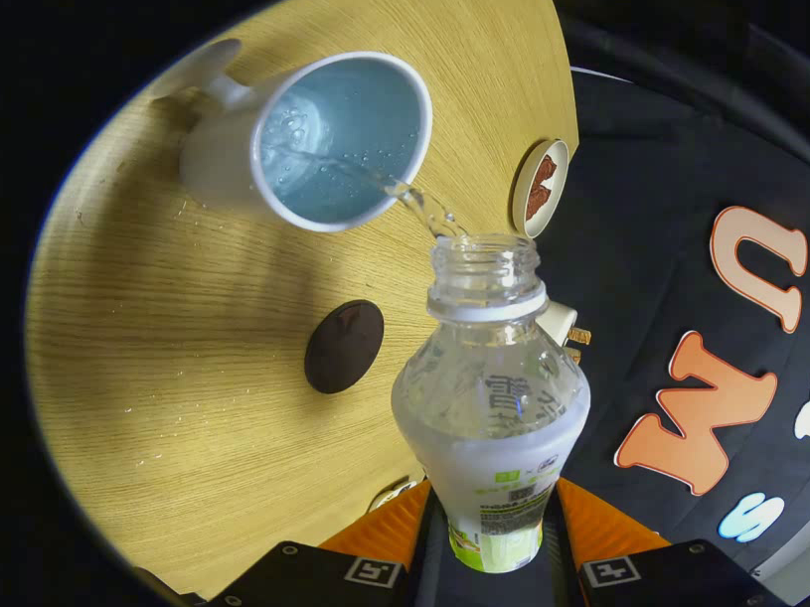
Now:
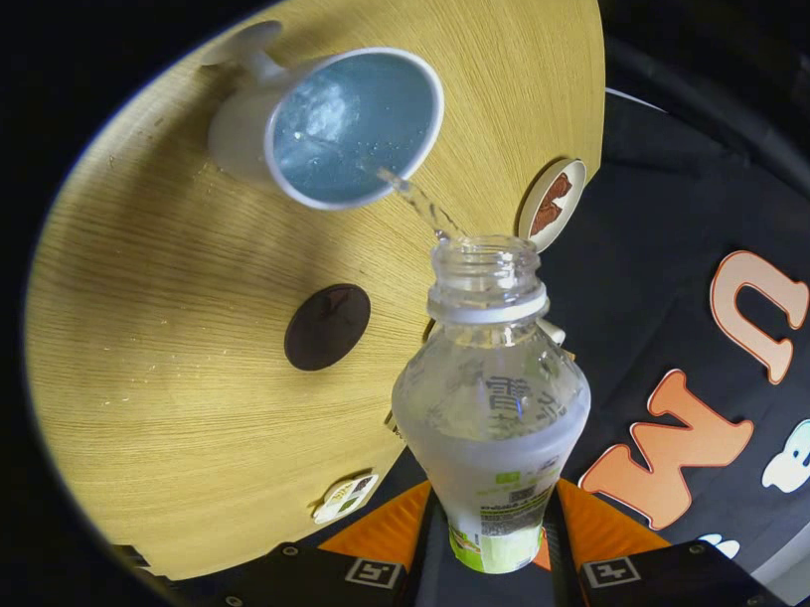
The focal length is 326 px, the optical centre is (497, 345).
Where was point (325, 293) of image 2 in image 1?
[336, 314]
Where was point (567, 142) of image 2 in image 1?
[545, 124]
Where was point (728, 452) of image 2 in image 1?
[756, 407]
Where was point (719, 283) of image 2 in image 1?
[717, 241]
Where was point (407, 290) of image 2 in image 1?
[416, 295]
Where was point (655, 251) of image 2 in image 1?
[649, 219]
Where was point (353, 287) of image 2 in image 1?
[363, 302]
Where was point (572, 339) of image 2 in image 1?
[585, 317]
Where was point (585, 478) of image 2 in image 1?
[620, 452]
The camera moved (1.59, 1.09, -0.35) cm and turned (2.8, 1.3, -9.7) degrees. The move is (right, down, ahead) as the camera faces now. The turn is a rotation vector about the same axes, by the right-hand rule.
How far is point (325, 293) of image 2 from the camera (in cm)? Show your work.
Match in image 1: (336, 314)
Lens distortion: too large to triangulate
Depth ≈ 27.2 cm
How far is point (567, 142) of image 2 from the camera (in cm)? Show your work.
Match in image 1: (545, 124)
Lens distortion: too large to triangulate
Depth ≈ 43.5 cm
